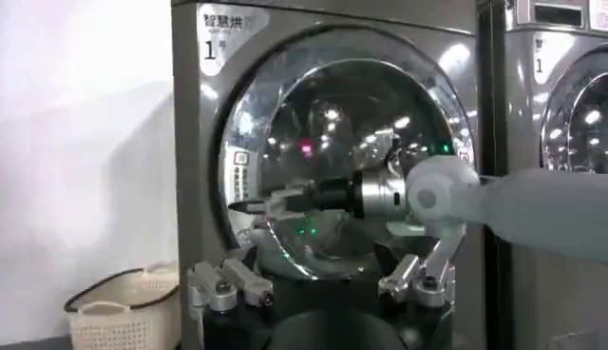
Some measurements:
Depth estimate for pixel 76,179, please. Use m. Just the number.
1.058
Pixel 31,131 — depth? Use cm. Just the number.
101.0
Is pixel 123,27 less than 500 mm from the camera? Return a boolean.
false
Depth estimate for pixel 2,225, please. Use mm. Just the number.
980
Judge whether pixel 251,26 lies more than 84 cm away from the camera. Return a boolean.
false
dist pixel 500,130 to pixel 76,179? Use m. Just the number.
1.300
